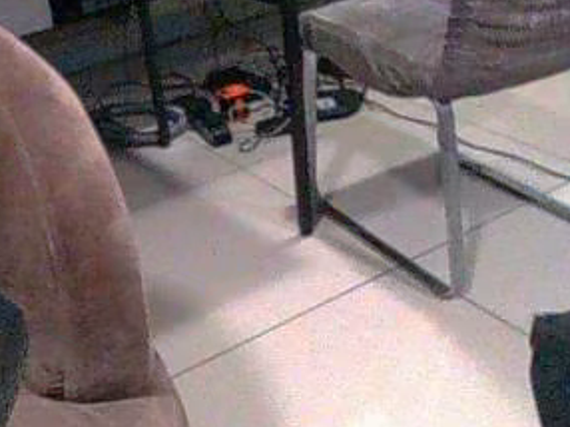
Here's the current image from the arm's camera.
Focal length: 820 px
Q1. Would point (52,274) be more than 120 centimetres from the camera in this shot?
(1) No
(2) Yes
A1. (1)

